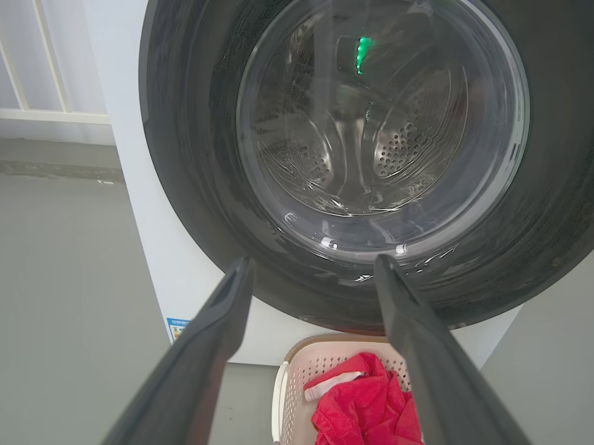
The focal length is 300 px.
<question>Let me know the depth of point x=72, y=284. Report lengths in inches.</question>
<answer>27.3in.</answer>
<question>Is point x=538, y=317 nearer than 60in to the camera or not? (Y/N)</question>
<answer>Y.</answer>
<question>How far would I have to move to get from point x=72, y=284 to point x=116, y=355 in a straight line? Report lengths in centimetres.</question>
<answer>23.7cm.</answer>
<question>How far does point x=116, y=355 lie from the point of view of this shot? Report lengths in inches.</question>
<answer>22.3in.</answer>
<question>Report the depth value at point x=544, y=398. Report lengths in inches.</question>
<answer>22.9in.</answer>
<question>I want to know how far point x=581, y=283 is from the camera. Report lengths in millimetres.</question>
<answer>939mm.</answer>
